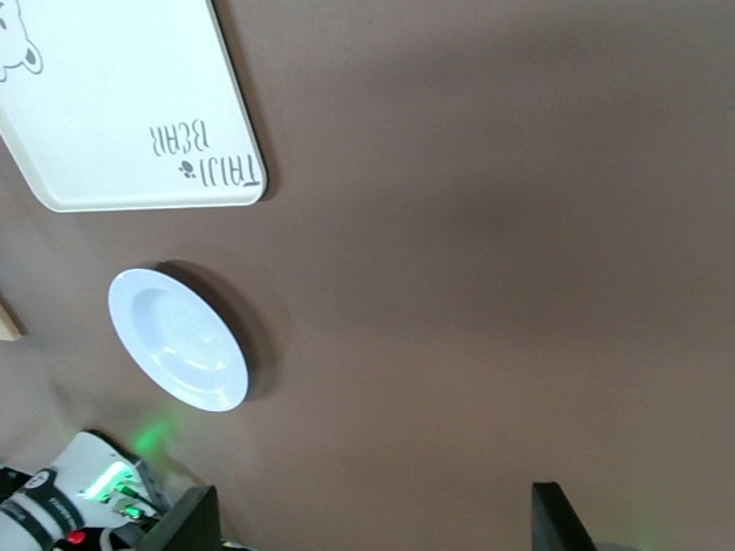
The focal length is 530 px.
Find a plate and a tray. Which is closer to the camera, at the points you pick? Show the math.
Plate: pixel (180, 339), depth ≈ 71.0 cm
Tray: pixel (109, 91), depth ≈ 53.7 cm
Comparison: 53.7 < 71.0
Closer: tray
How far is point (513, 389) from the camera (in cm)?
52.5
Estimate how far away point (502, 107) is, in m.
0.39
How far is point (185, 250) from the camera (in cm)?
62.3
